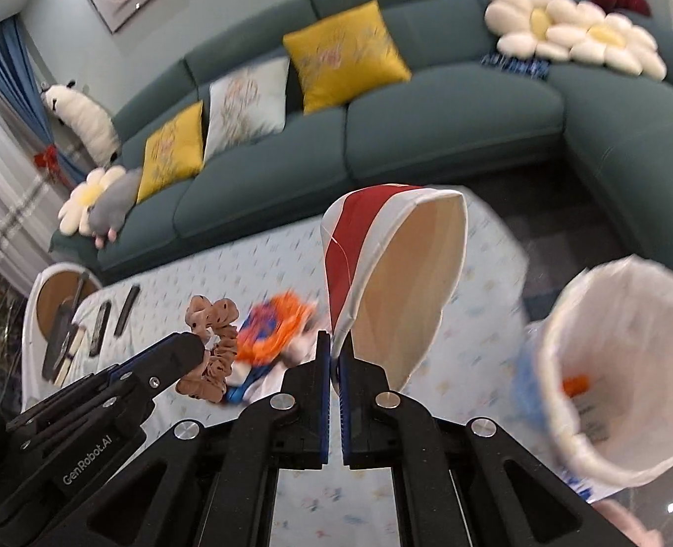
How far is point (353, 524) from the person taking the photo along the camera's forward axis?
0.234 m

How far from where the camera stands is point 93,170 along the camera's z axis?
1.396m

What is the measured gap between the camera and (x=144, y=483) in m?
0.049

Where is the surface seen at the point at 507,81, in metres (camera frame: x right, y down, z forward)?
(0.536, -0.595, 0.710)

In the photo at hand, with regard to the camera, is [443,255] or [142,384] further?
[443,255]

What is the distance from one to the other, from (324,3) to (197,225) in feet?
3.617

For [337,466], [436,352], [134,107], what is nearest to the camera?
[337,466]

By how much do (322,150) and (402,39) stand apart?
647mm

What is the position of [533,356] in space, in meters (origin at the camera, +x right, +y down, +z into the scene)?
(0.198, 0.085, 0.257)

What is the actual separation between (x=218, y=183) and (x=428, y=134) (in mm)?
728

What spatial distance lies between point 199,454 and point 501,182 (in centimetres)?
121.4

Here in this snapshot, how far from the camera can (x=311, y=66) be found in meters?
0.992

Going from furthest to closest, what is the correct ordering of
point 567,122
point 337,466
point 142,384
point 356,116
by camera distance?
1. point 356,116
2. point 567,122
3. point 337,466
4. point 142,384

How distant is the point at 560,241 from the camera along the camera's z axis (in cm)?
77.9

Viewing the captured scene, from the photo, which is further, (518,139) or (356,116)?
(356,116)

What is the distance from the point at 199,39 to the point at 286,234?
4.578ft

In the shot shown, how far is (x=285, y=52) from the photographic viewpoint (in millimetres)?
1073

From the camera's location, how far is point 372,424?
0.077m

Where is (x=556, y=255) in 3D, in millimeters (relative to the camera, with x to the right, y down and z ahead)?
(671, -49, 762)

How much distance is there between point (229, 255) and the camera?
0.601 metres

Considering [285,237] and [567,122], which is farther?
[567,122]

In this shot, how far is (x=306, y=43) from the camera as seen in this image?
97.5 centimetres

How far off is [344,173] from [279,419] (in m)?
0.851
